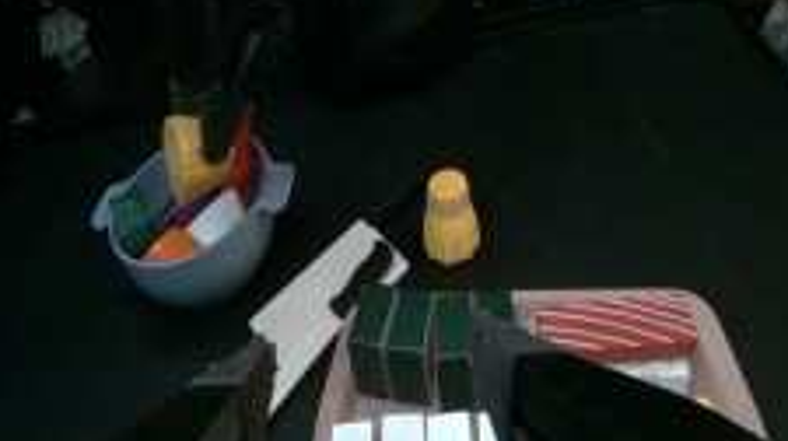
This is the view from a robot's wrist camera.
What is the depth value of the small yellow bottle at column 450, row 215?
373 mm.
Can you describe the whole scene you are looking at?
I see what look like toy food pieces laid out on a dark surface. On the left a grey-blue container holds colourful pieces, and near the middle are a pale flat blade-like object and a yellow textured piece. At the lower right, a pinkish tray holds dark green, white and red striped blocks, with my dark gripper fingers at the bottom edge.
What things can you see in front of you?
A bowl of colourful pieces, a knife-like object, a yellow corn-like piece, and a tray of blocks.
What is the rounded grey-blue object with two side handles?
Bowl
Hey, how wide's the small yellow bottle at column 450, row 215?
36 mm.
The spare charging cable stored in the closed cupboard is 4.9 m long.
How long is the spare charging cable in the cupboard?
4.9 m
